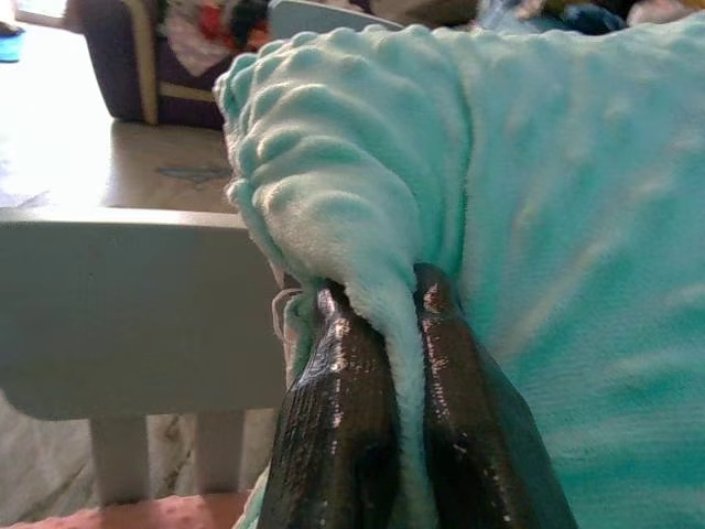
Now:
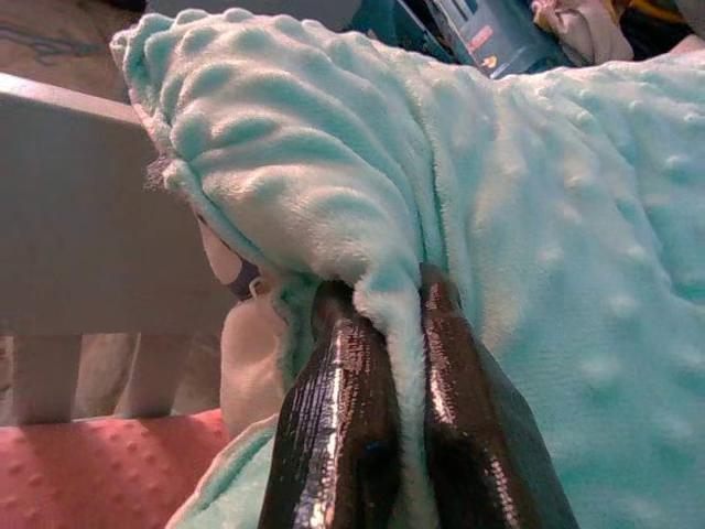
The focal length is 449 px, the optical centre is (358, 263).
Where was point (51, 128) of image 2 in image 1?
[219, 244]
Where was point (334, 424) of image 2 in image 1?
moved
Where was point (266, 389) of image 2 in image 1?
hidden
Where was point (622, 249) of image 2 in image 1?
out of view
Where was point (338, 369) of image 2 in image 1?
moved
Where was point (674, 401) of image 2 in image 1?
out of view
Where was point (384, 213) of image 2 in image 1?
moved
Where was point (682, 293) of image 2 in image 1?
out of view
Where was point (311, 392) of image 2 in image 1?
on the gripper
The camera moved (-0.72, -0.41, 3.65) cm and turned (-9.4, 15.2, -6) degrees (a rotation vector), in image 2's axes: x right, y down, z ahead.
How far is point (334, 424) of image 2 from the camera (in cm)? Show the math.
In image 1: it moved, so can't triangulate
Estimated depth ≈ 5.9 cm
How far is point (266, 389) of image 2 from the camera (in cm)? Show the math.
In image 1: hidden, so can't triangulate
Estimated depth ≈ 12.1 cm
